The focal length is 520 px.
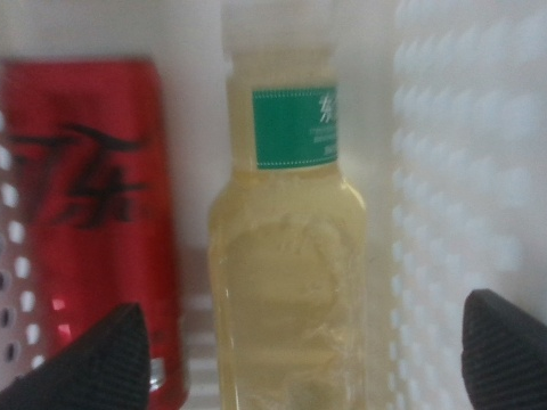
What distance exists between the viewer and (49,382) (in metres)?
0.085

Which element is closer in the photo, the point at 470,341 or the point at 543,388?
the point at 543,388

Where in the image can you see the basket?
[464, 171]

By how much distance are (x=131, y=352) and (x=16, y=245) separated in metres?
0.133

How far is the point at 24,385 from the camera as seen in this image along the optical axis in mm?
85

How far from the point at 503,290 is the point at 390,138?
0.095 m

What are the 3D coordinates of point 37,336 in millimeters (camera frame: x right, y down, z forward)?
(-102, 57, 228)

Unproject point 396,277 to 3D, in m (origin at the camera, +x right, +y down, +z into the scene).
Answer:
(0.061, 0.036, 0.255)

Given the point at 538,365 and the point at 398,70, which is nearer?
the point at 538,365

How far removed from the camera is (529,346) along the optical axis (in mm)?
90

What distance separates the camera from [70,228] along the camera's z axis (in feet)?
0.698

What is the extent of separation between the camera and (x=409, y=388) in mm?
264

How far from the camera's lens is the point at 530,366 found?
8.9 centimetres

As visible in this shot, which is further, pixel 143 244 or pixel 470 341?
pixel 143 244

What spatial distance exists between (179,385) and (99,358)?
152mm

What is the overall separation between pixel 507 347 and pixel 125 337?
74 mm

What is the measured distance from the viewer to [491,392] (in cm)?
10.4

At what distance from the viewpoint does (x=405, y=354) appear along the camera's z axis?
0.858 ft
